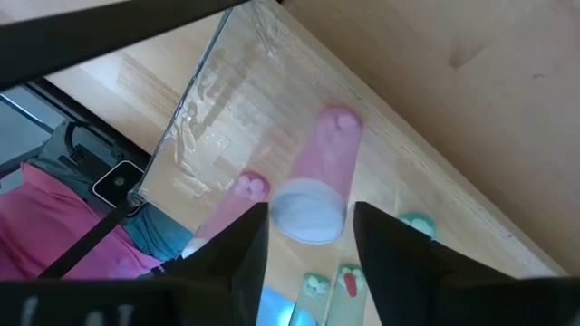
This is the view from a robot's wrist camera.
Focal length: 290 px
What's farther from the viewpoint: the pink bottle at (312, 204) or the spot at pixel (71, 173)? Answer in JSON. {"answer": "spot at pixel (71, 173)"}
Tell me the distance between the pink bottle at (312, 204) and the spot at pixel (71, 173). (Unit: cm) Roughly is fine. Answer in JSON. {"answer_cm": 27}
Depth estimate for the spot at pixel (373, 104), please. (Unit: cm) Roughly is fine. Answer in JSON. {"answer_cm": 13}
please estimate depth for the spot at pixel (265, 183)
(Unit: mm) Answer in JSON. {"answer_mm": 190}
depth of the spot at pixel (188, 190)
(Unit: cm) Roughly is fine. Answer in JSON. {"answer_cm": 23}
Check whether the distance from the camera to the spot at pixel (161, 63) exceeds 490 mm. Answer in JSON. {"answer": false}
